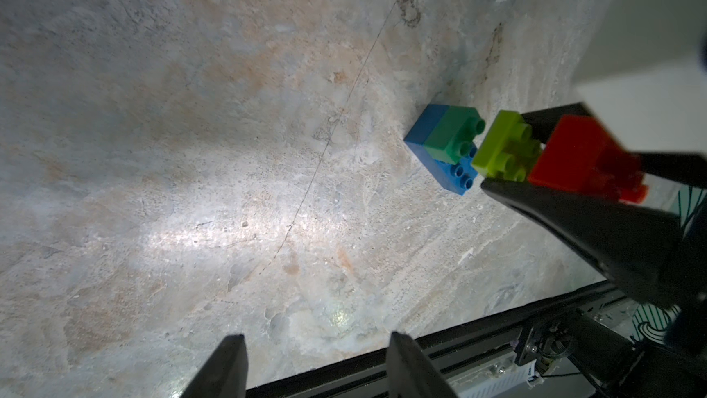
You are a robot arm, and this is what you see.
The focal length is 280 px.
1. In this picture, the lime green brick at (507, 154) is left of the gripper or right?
Right.
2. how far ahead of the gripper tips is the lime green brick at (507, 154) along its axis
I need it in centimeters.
8.4 cm.
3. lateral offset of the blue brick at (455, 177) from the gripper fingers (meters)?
Right: 0.097 m.
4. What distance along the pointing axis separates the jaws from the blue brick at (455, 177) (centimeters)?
11.3 cm.
